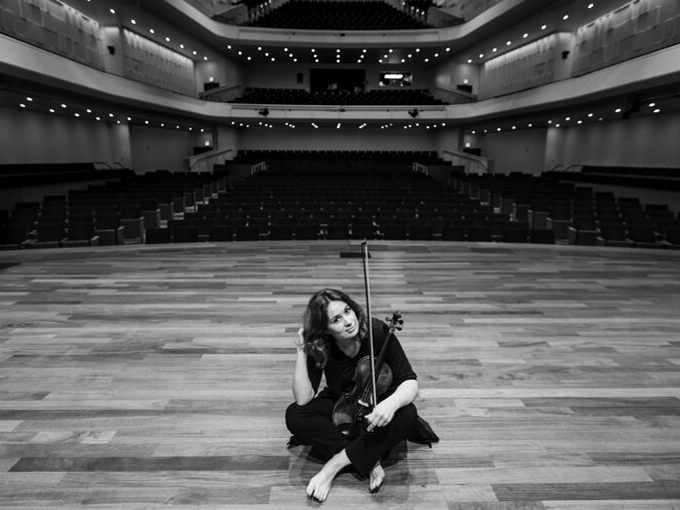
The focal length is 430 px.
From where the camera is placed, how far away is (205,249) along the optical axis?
4.50 meters

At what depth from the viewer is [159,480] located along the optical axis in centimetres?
130

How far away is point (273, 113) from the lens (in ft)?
45.8

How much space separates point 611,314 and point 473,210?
161 inches

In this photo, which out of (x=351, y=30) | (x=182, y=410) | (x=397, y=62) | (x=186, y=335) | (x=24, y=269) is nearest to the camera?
(x=182, y=410)

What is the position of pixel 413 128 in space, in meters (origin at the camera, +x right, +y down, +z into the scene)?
(2.93, -5.07, 17.19)

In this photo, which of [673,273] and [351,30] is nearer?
[673,273]

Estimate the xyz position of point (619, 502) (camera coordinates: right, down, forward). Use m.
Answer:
(0.79, 0.70, 1.22)

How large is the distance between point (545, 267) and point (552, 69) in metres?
10.2

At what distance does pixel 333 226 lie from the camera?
5437mm

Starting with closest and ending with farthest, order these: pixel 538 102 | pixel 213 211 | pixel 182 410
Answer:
pixel 182 410
pixel 213 211
pixel 538 102

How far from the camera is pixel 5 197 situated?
7654mm

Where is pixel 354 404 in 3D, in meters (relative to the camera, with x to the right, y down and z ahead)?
(0.04, 0.48, 1.38)

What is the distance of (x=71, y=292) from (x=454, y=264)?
10.3 ft

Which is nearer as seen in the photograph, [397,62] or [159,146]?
[159,146]

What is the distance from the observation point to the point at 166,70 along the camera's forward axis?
13698 mm

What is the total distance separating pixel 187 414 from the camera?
1634mm

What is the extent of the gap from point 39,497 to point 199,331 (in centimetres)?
122

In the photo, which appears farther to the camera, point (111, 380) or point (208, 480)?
point (111, 380)

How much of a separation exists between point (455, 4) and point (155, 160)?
1165 cm

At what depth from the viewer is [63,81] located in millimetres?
7425

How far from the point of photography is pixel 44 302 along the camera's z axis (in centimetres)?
283

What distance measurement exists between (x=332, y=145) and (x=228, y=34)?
18.9 ft
